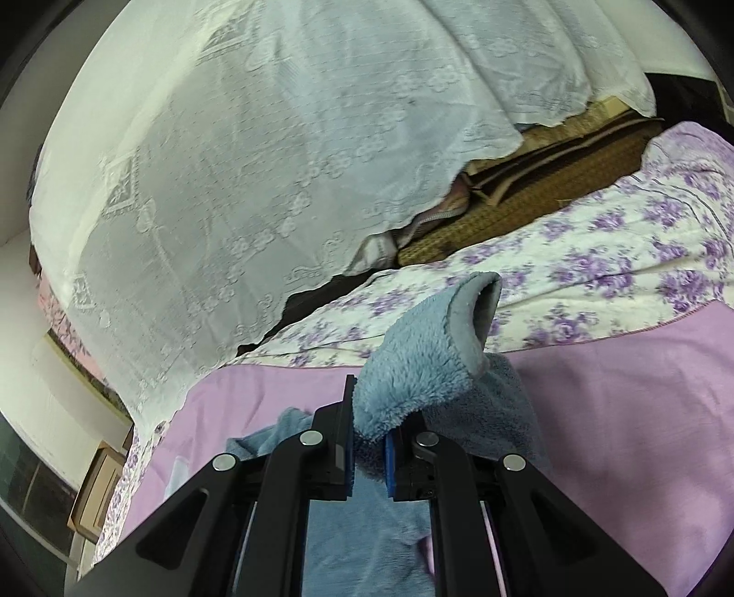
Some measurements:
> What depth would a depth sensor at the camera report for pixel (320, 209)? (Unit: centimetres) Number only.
48.2
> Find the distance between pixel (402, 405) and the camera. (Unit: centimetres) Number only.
8.0
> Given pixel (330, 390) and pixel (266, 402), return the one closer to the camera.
pixel (330, 390)
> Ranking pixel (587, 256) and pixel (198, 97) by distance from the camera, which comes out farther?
pixel (198, 97)
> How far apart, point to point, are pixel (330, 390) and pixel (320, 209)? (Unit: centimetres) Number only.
31.4
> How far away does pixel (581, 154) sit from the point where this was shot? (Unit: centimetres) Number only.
34.5
